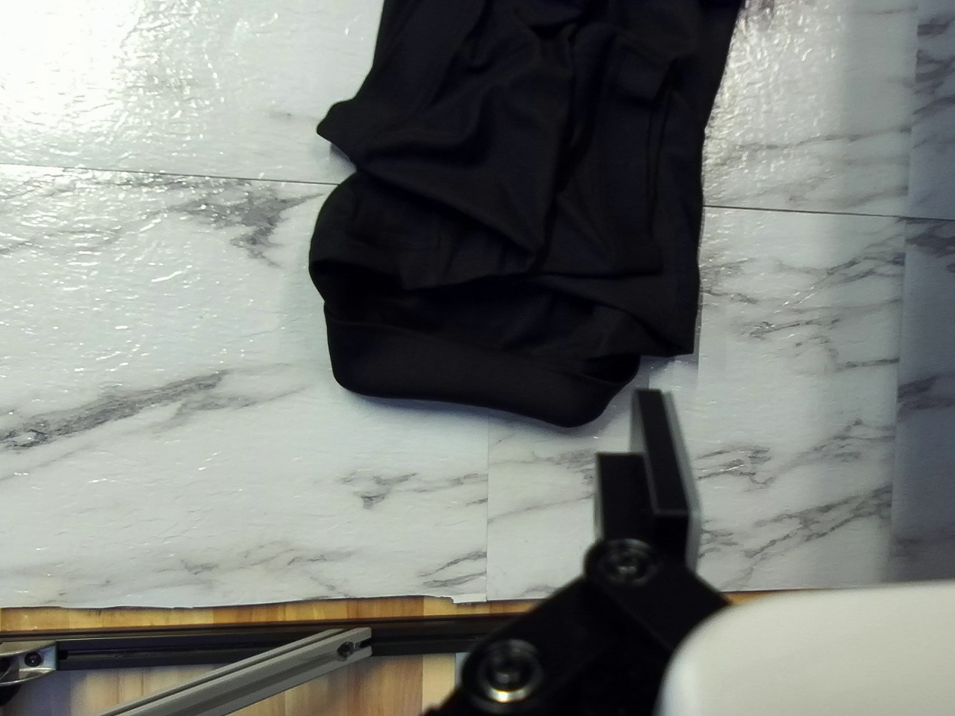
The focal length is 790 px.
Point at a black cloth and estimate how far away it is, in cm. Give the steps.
Location: (507, 239)
Edges: (354, 173), (699, 219)
Size in pixels = sqrt((699 - 354)^2 + (219 - 173)^2) = 348 px
Actual size: about 22.8 cm
Distance = focal length * actual size / size in pixels = 790 * 22.8 / 348 = 51.8 cm
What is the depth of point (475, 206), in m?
0.483
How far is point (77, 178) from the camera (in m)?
0.472
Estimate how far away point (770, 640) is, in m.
0.073
